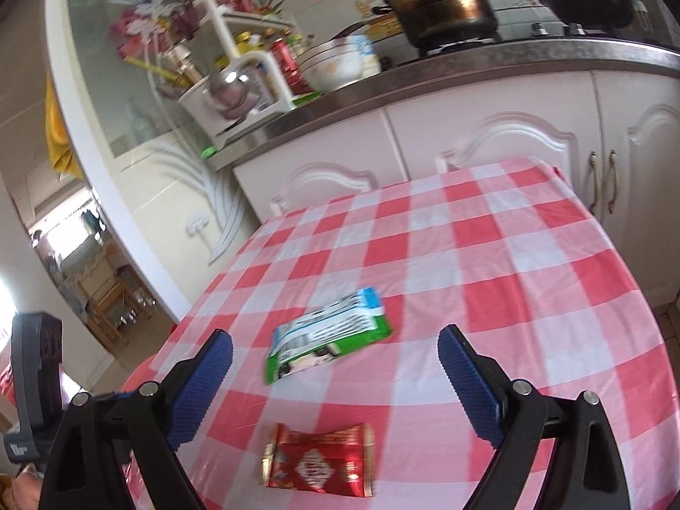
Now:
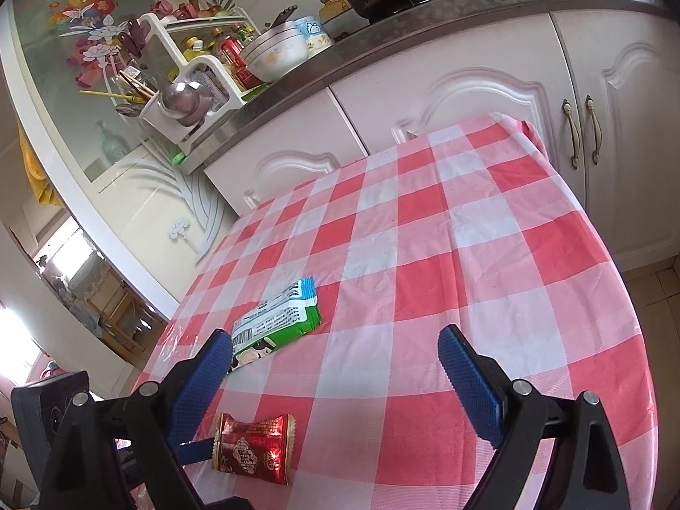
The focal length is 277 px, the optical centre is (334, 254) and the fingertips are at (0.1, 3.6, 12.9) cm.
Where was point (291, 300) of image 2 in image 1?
[355, 308]
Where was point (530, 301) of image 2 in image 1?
[582, 318]
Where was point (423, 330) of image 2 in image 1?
[497, 341]
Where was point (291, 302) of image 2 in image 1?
[355, 310]
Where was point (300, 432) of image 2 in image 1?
[380, 440]
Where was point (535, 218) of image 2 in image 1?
[579, 252]
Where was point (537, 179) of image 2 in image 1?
[577, 220]
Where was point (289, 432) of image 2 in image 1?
[368, 441]
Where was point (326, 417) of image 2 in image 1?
[409, 424]
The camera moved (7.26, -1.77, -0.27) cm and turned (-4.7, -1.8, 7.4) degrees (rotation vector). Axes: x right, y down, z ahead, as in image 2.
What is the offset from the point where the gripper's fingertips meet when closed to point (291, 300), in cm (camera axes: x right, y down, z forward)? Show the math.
In image 1: (355, 308)
Lens distortion: small
With the camera's turn undone = (355, 308) rotated by (4.7, 1.8, -7.4) degrees = (369, 281)
Parallax in x = 369 − 291 = 78 px
Pixels from centre = 369 − 334 = 35 px
Depth = (focal length × move right − pixels from centre × move ahead) ÷ parallax = (277 × 7.26 − 35 × (-0.27)) ÷ 78 = (2011.02 − (-9.45)) ÷ 78 = 2020.47 ÷ 78 = 25.9 cm
Right of the camera ≈ -4.2 cm
Down from the camera ≈ 4.3 cm
Offset = (right, down, depth) − fingertips = (-4.2, 4.3, 25.9) − (0.1, 3.6, 12.9) = (-4.3, 0.7, 13.0) cm
Between the fingers? no
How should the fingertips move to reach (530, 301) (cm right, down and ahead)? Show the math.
In image 1: (582, 318)
Lens distortion: too large to triangulate
Depth ≈ 14.1 cm
Right of the camera ≈ 12.3 cm
Down from the camera ≈ 3.0 cm
Offset = (right, down, depth) − fingertips = (12.3, 3.0, 14.1) − (0.1, 3.6, 12.9) = (12.2, -0.6, 1.2) cm
Between the fingers? no
